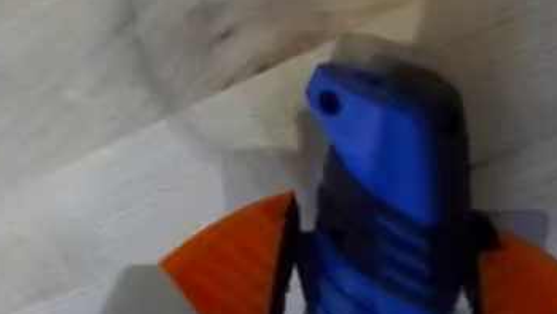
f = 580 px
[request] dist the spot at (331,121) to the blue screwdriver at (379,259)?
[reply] 4.3 centimetres.
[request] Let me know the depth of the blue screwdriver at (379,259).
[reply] 16.7 centimetres.
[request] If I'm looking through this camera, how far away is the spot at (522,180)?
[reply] 18.5 centimetres.
